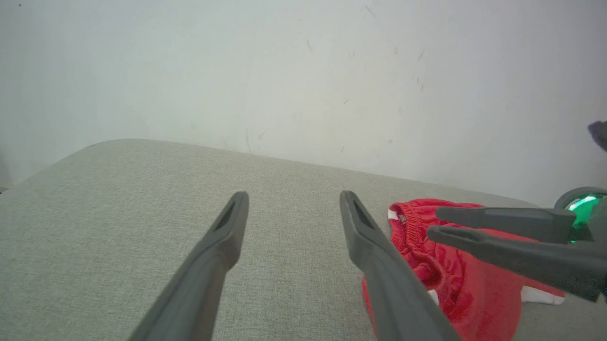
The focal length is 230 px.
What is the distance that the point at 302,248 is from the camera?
0.870ft

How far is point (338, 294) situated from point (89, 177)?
374 millimetres

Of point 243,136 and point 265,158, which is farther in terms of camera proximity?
point 243,136

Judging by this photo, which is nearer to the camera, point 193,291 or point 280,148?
point 193,291

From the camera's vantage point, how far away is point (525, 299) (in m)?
0.26

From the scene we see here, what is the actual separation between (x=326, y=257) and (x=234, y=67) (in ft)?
1.60

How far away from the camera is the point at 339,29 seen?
0.51 meters

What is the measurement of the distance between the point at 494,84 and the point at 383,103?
0.29 metres

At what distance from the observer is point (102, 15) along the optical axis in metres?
0.48

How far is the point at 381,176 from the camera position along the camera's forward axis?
49.4 cm

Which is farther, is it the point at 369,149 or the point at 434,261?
the point at 369,149

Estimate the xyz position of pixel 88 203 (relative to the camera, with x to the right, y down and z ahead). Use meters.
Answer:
(-0.264, 0.027, 0.275)

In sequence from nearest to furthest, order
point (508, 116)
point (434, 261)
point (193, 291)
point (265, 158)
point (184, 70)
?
point (193, 291) → point (434, 261) → point (265, 158) → point (184, 70) → point (508, 116)

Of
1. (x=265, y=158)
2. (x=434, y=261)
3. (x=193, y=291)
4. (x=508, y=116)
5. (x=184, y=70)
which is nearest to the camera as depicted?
(x=193, y=291)

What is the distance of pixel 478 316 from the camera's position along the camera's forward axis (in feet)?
0.67

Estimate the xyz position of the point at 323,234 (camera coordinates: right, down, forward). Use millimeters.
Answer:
(25, 66, 290)

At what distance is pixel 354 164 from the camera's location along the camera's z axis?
68.0 cm

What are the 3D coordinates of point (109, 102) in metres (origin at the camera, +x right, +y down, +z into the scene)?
(-0.492, -0.200, 0.571)

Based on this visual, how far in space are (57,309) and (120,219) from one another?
105 mm

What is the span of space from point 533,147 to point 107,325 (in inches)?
39.54

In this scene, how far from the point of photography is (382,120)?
618 mm

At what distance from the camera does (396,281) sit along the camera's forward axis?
0.06m

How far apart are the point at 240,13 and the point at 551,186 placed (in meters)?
1.08
